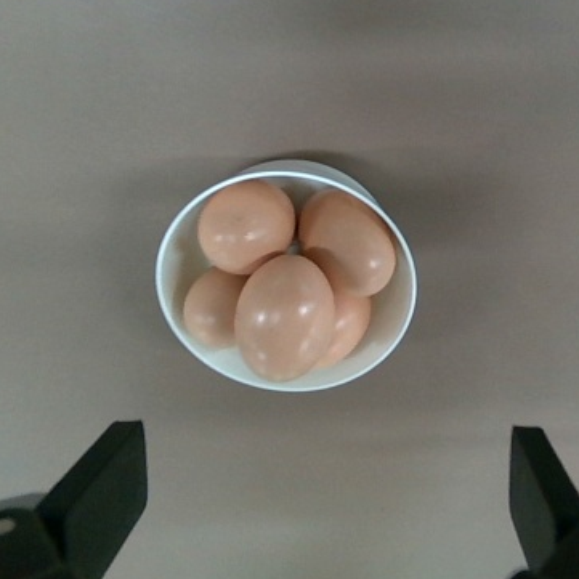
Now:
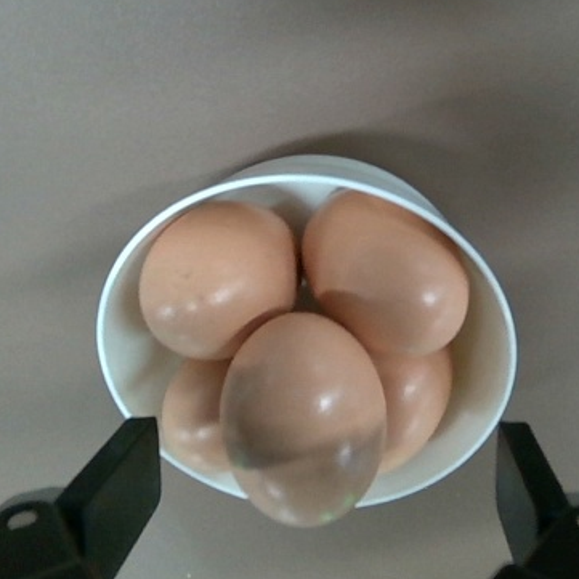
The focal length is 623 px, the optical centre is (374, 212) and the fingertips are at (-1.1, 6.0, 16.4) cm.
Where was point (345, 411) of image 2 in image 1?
[313, 319]
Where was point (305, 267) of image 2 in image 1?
[299, 230]
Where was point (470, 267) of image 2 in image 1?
[399, 250]
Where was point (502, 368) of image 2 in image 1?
[403, 316]
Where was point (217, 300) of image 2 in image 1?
[248, 238]
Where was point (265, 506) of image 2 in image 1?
[252, 363]
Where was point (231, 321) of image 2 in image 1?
[253, 252]
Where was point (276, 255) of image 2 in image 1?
[286, 219]
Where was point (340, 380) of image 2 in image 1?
[315, 299]
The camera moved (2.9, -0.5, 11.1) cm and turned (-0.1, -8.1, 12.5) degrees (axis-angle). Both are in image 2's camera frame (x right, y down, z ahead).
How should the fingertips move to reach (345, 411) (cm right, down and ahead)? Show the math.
Same point in image 1: (313, 319)
Lens distortion: small
Without the rotation = (313, 319) rotated by (0.1, 8.1, -12.5) degrees = (425, 319)
Disparity in y = 319 - 411 = -92 px
Pixels from centre = 319 - 212 = 107 px
Depth = (focal length × move down - pixels from centre × move ahead) / disparity = (623 × (-0.5) - 107 × 11.1) / (-92) = (-311.5 - 1187.7) / (-92) = -1499.2 / (-92) = 16.3 cm
Right of the camera = (x - centre x) × depth / focal length = (345 - 374) × 16.3 / 623 = -0.8 cm
Down from the camera = (y - centre y) × depth / focal length = (411 - 212) × 16.3 / 623 = 5.2 cm
Offset = (right, down, depth) - fingertips = (-0.8, 5.2, 16.3) - (-1.1, 6.0, 16.4) = (0.3, -0.8, -0.1) cm
Between the fingers? yes
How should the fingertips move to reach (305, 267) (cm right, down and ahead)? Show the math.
Same point in image 1: (299, 230)
Lens distortion: small
Without the rotation = (299, 230) rotated by (0.1, 8.1, -12.5) degrees = (392, 235)
Disparity in x = 392 - 305 = 87 px
Pixels from centre = 392 - 374 = 18 px
Depth = (focal length × move right - pixels from centre × move ahead) / disparity = (623 × 2.9 - 18 × 11.1) / 87 = (1806.7 - 199.8) / 87 = 1606.9 / 87 = 18.5 cm
Right of the camera = (x - centre x) × depth / focal length = (305 - 374) × 18.5 / 623 = -2.0 cm
Down from the camera = (y - centre y) × depth / focal length = (267 - 212) × 18.5 / 623 = 1.6 cm
Offset = (right, down, depth) - fingertips = (-2.0, 1.6, 18.5) - (-1.1, 6.0, 16.4) = (-0.9, -4.4, 2.1) cm
Between the fingers? no
